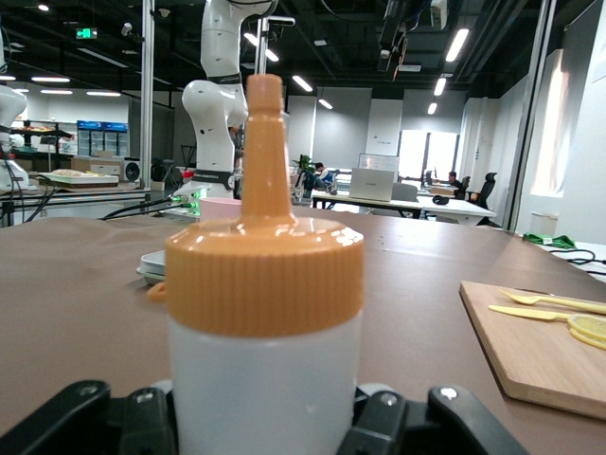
| the spot at pixel (204, 99) depth value | 0.985 m |
| the spot at pixel (461, 391) or the spot at pixel (4, 122) nearer camera | The spot at pixel (461, 391) |
| depth reading for the spot at pixel (18, 276) | 0.493 m |
| nearer the camera, the spot at pixel (80, 235) or the spot at pixel (215, 373) | The spot at pixel (215, 373) |
| the spot at pixel (217, 288) to the spot at pixel (80, 235) straight line | 0.800 m |
| sensor-to-spot at pixel (217, 288) distance | 0.082 m |
